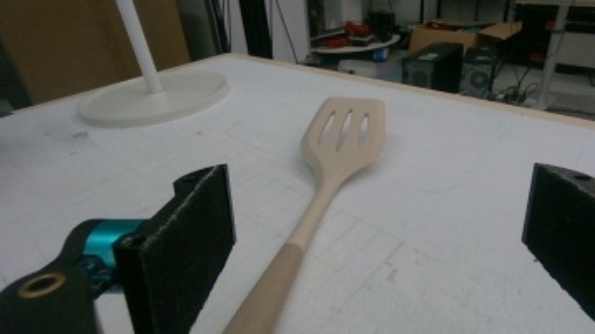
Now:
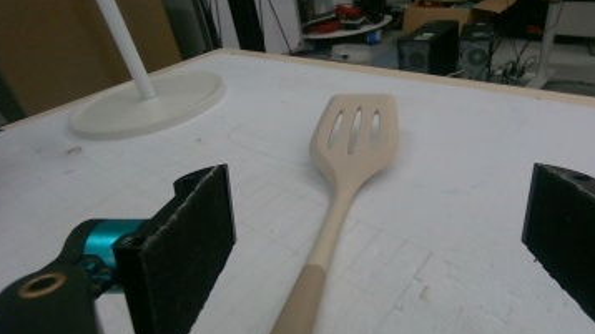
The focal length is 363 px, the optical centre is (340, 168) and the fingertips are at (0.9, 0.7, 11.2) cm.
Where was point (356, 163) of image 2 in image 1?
[343, 159]
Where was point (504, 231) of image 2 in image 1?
[473, 227]
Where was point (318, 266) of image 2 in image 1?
[297, 246]
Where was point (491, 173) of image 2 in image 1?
[469, 177]
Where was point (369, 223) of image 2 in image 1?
[350, 213]
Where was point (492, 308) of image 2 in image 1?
[452, 291]
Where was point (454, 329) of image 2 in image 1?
[415, 307]
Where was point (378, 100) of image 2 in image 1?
[368, 104]
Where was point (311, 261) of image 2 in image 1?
[291, 241]
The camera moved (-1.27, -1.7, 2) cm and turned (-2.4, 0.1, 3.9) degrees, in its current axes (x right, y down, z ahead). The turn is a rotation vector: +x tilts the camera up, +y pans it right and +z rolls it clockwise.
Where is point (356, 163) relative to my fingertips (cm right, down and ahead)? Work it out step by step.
In image 1: (343, 159)
Lens distortion: small
Corrected for the turn = (343, 159) rotated by (2.4, -0.1, -3.9) degrees = (341, 144)
Disparity in y = 144 - 163 = -19 px
Pixels from centre = 144 - 168 = -24 px
Depth = (focal length * move down - pixels from centre * move ahead) / disparity = (363 * (-1.7) - (-24) * 2) / (-19) = (-617.1 - (-48)) / (-19) = -569.1 / (-19) = 30.0 cm
Right of the camera = (x - centre x) * depth / focal length = (356 - 340) * 30.0 / 363 = 1.3 cm
Down from the camera = (y - centre y) * depth / focal length = (163 - 168) * 30.0 / 363 = -0.4 cm
Offset = (right, down, depth) - fingertips = (1.3, -0.4, 30.0) - (0.9, 0.7, 11.2) = (0.4, -1.1, 18.8) cm
Would the fingertips close on that exact spot? no
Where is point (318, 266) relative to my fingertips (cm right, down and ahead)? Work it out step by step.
In image 1: (297, 246)
Lens distortion: small
Corrected for the turn = (297, 246) rotated by (2.4, -0.1, -3.9) degrees = (302, 233)
Disparity in y = 233 - 266 = -33 px
Pixels from centre = 233 - 168 = 65 px
Depth = (focal length * move down - pixels from centre * move ahead) / disparity = (363 * (-1.7) - 65 * 2) / (-33) = (-617.1 - 130) / (-33) = -747.1 / (-33) = 22.6 cm
Right of the camera = (x - centre x) * depth / focal length = (318 - 340) * 22.6 / 363 = -1.4 cm
Down from the camera = (y - centre y) * depth / focal length = (266 - 168) * 22.6 / 363 = 6.1 cm
Offset = (right, down, depth) - fingertips = (-1.4, 6.1, 22.6) - (0.9, 0.7, 11.2) = (-2.3, 5.4, 11.4) cm
Would the fingertips close on that exact spot? no
